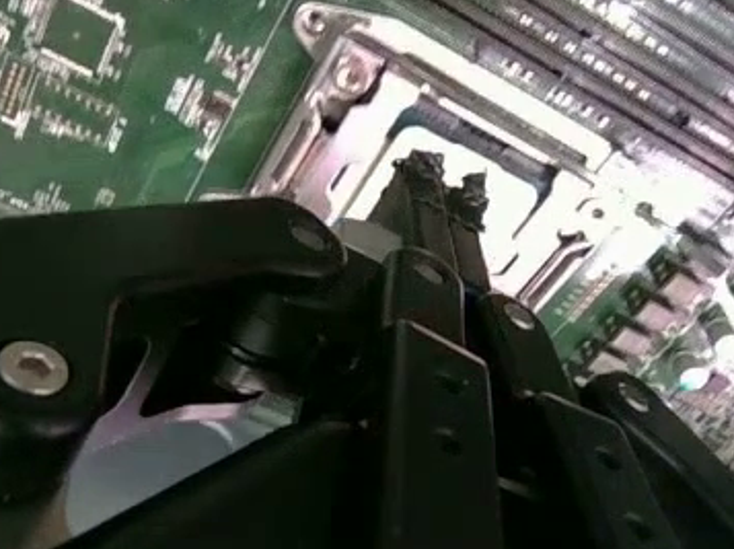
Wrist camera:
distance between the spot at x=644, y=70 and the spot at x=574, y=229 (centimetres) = 4.3
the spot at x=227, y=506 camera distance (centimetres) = 7.2
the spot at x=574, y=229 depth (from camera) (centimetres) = 20.8
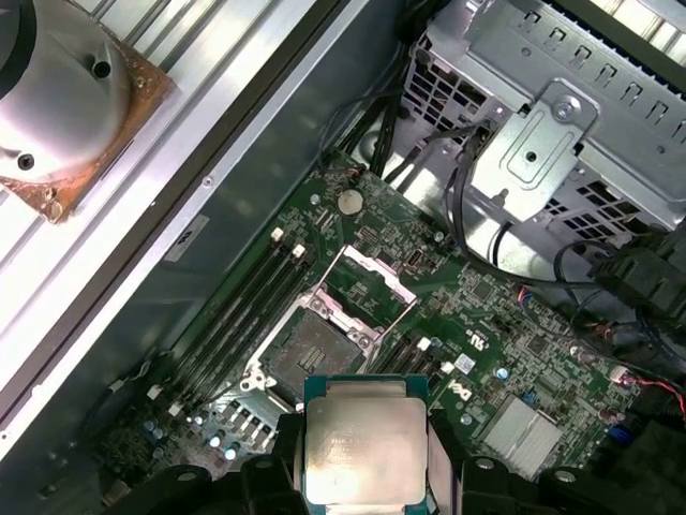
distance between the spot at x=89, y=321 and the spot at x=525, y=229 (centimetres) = 31.1
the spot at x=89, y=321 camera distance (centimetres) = 18.0
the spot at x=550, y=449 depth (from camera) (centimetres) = 31.2
